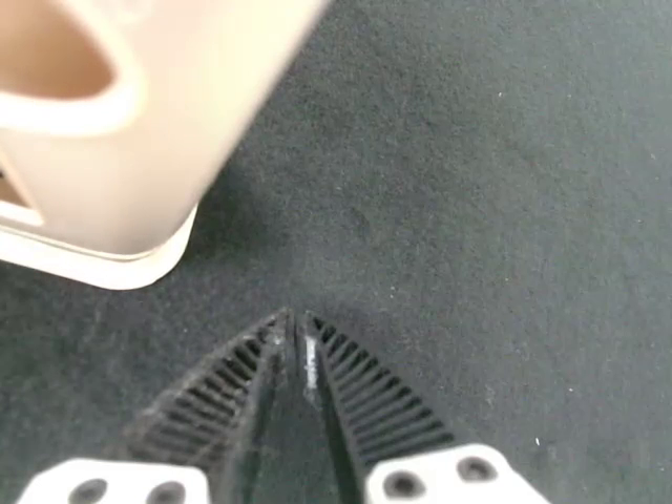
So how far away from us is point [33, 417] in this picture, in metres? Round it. 0.11 metres
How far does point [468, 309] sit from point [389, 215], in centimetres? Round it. 4 centimetres
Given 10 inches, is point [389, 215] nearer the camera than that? Yes
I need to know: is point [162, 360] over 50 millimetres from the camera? Yes
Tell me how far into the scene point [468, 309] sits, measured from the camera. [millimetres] 165 millimetres
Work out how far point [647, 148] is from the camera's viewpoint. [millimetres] 217 millimetres
